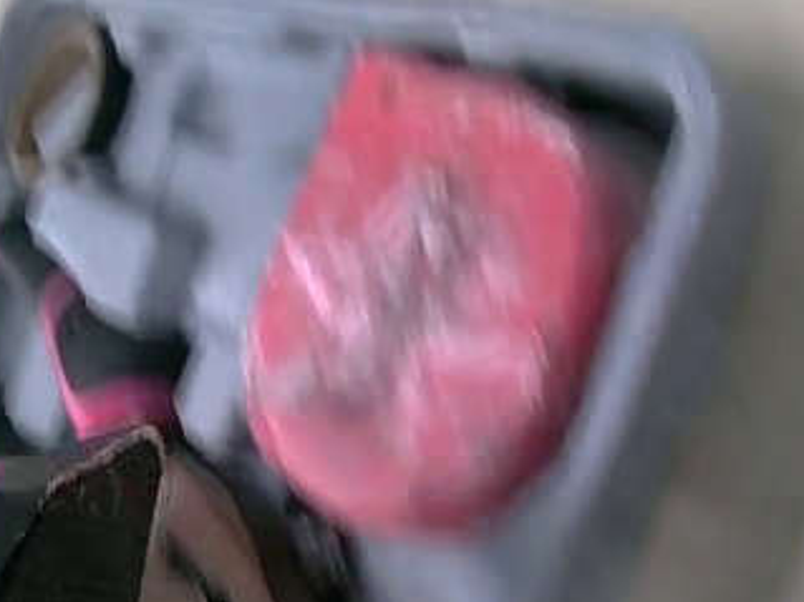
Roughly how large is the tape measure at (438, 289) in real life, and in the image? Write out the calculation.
Physical span ≈ 5.6 cm
Edge pixels: (347, 525), (517, 86)
Apparent span = √((517 − 347)² + (525 − 86)²) = 471 px
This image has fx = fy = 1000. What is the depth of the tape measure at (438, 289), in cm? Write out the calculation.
Distance from the camera = focal length × physical span ÷ apparent span = 1000 × 5.6 ÷ 471 = 11.9 cm
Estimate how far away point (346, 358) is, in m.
0.126
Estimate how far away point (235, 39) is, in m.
0.171
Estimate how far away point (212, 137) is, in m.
0.177
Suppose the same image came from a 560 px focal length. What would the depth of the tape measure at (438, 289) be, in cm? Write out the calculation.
Distance from the camera = focal length × physical span ÷ apparent span = 560 × 5.6 ÷ 471 = 6.7 cm
